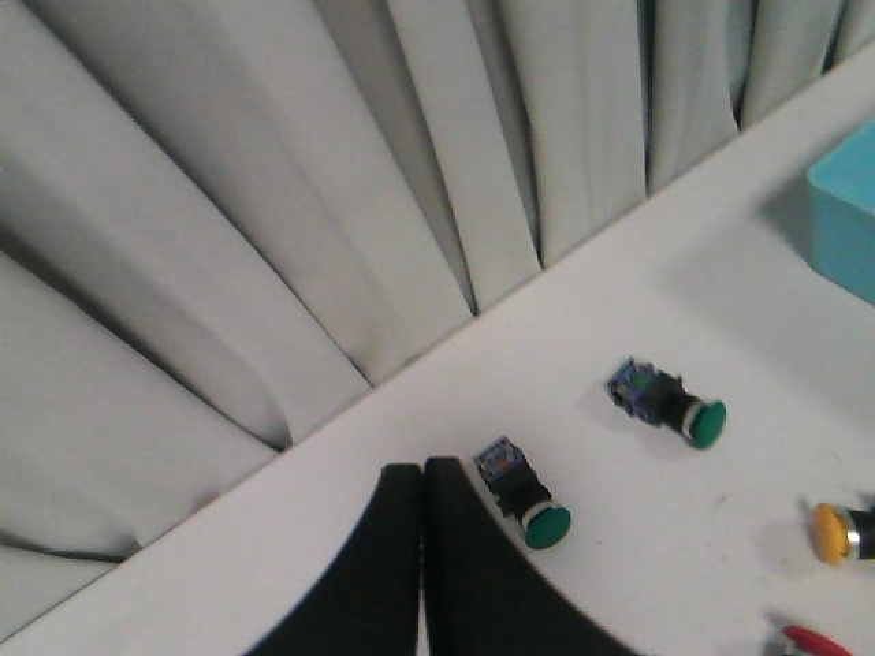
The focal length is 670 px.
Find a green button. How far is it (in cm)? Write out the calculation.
Position in the image: (548, 526)
Endpoints: (526, 543), (568, 512)
Apparent span = √((568 − 526)² + (543 − 512)²) = 52 px
Physical span ≈ 3.6 cm
Depth = focal length × physical span / apparent span = 670 × 3.6 / 52 = 46.4 cm
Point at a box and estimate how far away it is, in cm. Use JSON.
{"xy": [842, 176], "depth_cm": 51.6}
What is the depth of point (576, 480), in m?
0.504
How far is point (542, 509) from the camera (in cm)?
46.0
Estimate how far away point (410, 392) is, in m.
0.595
